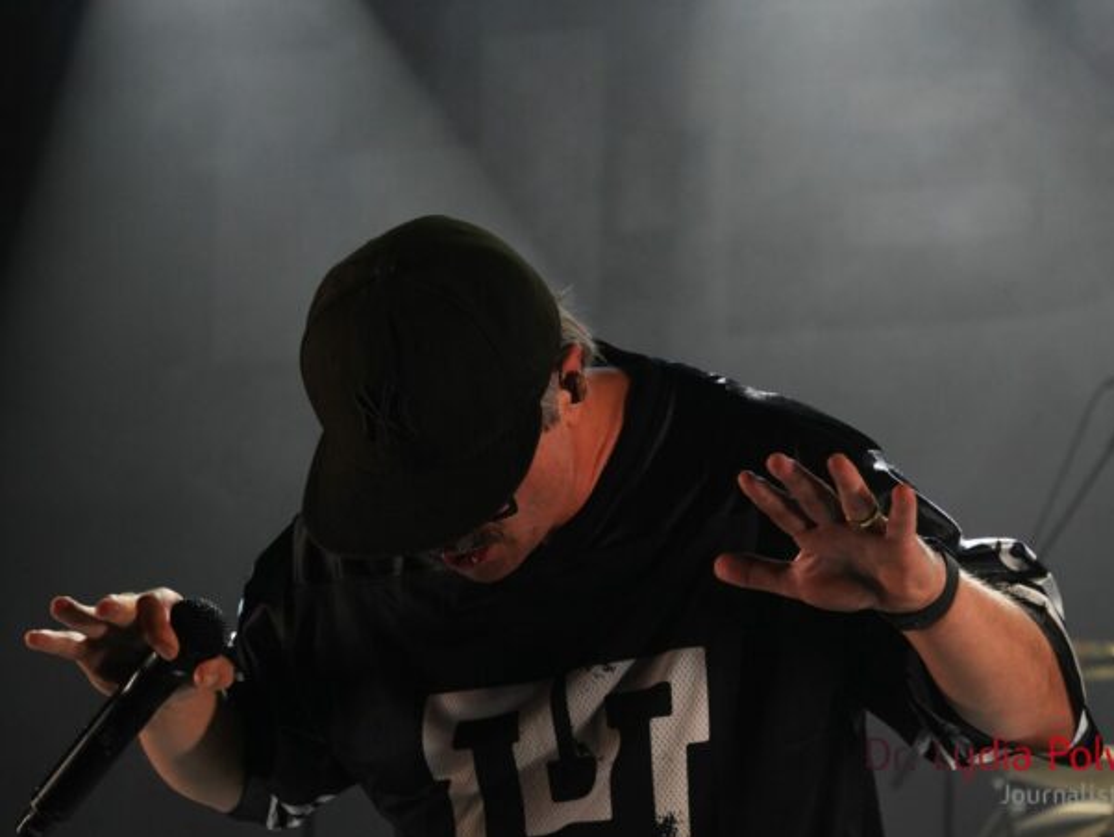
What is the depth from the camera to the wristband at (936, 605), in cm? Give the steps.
Edges: (956, 559), (898, 631)
True size across the view ≈ 7.0 cm
Size in pixels = √((956 − 898)² + (631 − 559)²) = 92 px
Focal length ≈ 4060 px
Depth = focal length × true size / size in pixels = 4060 × 7.0 / 92 = 308.9 cm
